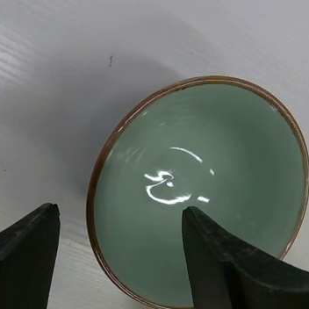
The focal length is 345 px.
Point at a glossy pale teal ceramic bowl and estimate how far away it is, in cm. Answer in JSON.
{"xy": [203, 186], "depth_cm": 20.6}
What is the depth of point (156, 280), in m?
0.181
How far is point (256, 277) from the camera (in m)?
0.071
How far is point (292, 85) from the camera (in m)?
0.235
